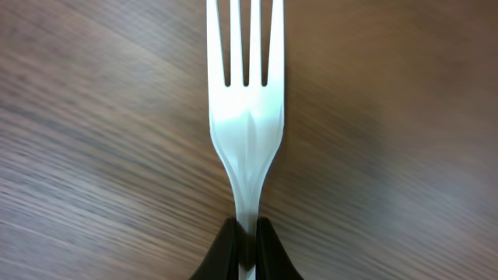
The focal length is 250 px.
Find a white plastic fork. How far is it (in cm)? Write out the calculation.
Position in the image: (246, 107)
Opposite edges: (209, 117), (283, 117)
Size in the image = 283 - 209 = 74 px
Actual size ~ 2.9 cm
Depth = focal length * actual size / size in the image = 250 * 2.9 / 74 = 9.8 cm
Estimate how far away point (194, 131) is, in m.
0.102
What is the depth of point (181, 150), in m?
0.103
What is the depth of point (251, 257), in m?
0.102
